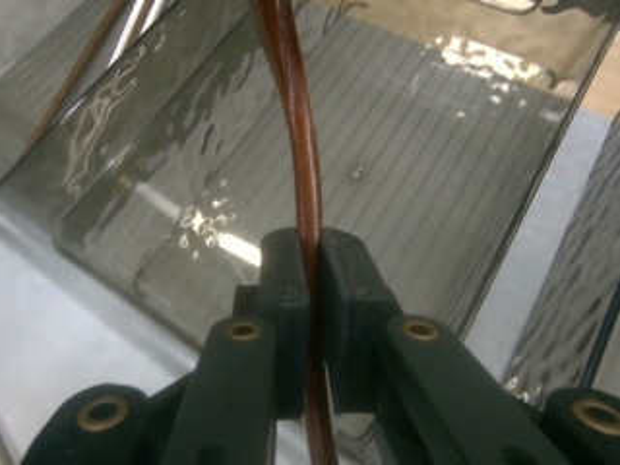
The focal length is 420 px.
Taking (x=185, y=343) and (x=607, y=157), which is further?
(x=607, y=157)

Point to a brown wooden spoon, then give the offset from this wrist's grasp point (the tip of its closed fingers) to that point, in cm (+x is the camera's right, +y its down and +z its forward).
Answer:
(299, 136), offset (-0.1, -2.6, -2.6)

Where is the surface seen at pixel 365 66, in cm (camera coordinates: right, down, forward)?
(3.6, -11.0, 28.5)

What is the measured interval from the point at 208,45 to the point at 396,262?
6.47 inches

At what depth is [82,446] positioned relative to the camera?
0.046 metres

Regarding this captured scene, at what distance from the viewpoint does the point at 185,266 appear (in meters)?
0.234

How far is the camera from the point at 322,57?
28.8cm

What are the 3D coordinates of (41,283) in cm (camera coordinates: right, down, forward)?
(-15.7, 3.0, 23.2)

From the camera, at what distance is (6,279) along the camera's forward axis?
233 millimetres

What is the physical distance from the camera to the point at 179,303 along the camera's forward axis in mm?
226

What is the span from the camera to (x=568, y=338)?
0.548 feet

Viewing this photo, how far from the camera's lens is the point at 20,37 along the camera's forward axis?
28.7 cm

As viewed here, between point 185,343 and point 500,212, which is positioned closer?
point 185,343

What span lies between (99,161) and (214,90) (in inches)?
2.84

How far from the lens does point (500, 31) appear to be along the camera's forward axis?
0.270 meters

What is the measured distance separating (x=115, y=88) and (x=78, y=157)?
0.039 m

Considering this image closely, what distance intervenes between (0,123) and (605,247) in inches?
13.95

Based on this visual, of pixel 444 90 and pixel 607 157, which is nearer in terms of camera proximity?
pixel 607 157
